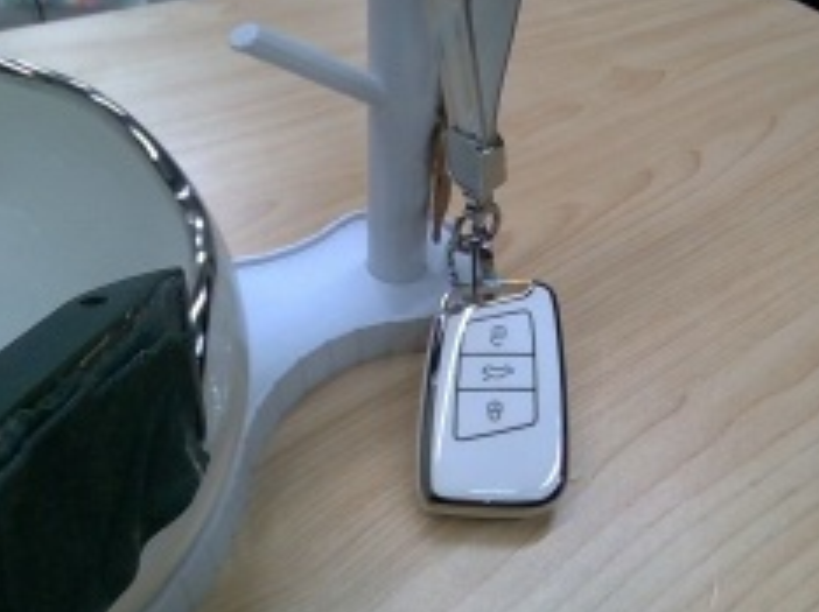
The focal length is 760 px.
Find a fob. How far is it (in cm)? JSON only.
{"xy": [495, 428], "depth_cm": 20.4}
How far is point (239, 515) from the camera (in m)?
0.198
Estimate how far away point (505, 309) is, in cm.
22.1
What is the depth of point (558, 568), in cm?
20.0
